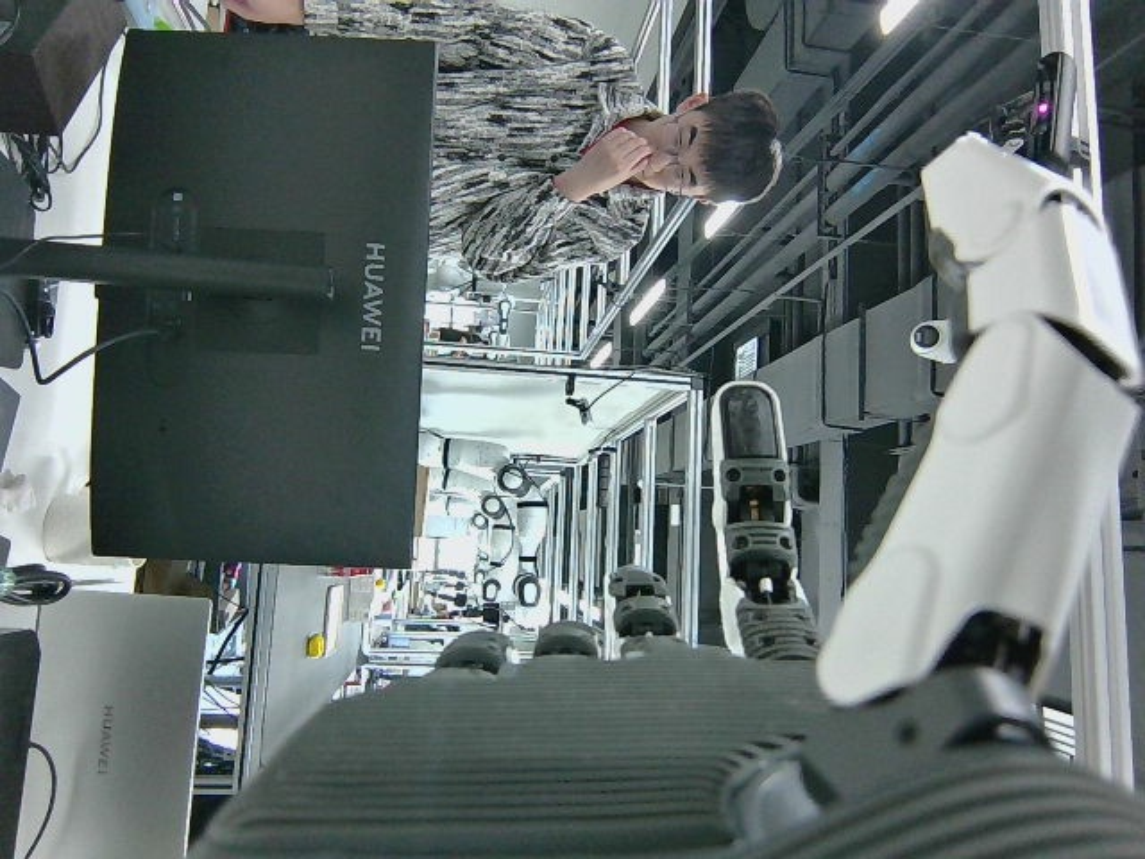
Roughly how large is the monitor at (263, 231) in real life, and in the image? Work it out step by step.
Real span: about 52.4 cm
Endpoints: (248, 560), (273, 36)
Span in pixels = sqrt((273 - 248)^2 + (560 - 36)^2) = 525 px
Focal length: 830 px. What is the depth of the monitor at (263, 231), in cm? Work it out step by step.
Depth = focal length * real span / span in pixels = 830 * 52.4 / 525 = 82.8 cm
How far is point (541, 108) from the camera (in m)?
1.727
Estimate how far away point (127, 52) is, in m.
0.835
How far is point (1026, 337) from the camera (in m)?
0.134
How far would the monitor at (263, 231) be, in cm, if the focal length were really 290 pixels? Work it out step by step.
Depth = focal length * real span / span in pixels = 290 * 52.4 / 525 = 28.9 cm
